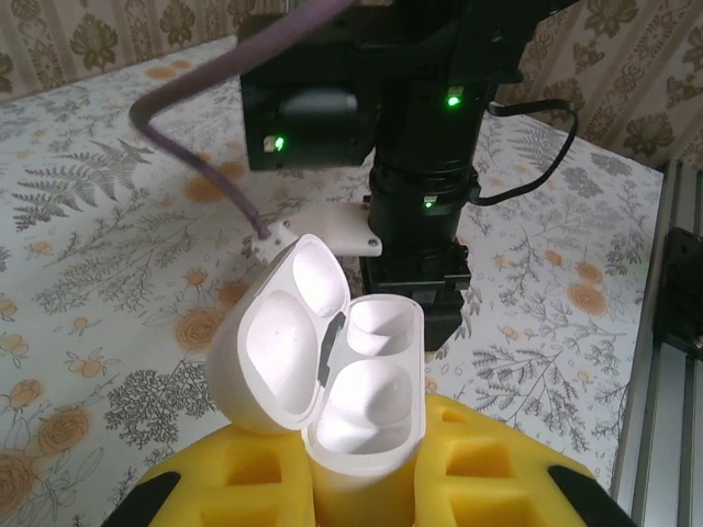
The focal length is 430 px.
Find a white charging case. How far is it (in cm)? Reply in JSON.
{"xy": [315, 362], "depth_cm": 8.3}
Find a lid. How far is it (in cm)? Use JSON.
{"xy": [267, 368], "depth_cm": 7.1}
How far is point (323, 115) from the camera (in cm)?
19.6
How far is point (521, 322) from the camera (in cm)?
38.8
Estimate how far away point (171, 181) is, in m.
0.442
